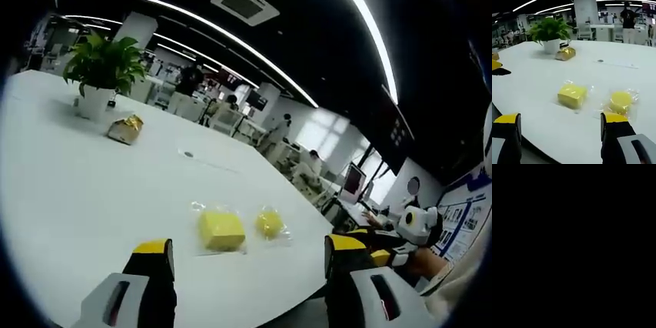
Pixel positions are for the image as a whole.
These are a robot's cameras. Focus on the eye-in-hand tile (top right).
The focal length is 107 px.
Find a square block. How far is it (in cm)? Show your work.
Pixel: (572, 94)
Edge pixels: (559, 90), (584, 100)
Apparent size = √((584 − 559)² + (100 − 90)²) = 27 px
True size ≈ 9.6 cm
Distance = focal length × true size ÷ apparent size = 107 × 9.6 ÷ 27 = 38.0 cm
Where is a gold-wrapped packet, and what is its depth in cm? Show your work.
Pixel: (566, 53)
Edge pixels: (555, 58), (574, 49)
Apparent size = √((574 − 555)² + (58 − 49)²) = 21 px
True size ≈ 16.1 cm
Distance = focal length × true size ÷ apparent size = 107 × 16.1 ÷ 21 = 82.0 cm
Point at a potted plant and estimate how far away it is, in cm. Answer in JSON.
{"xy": [550, 31], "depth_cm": 79.0}
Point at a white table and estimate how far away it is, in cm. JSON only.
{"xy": [650, 79], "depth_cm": 37.9}
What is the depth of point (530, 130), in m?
0.275
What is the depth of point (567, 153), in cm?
20.0
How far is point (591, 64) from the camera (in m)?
0.644
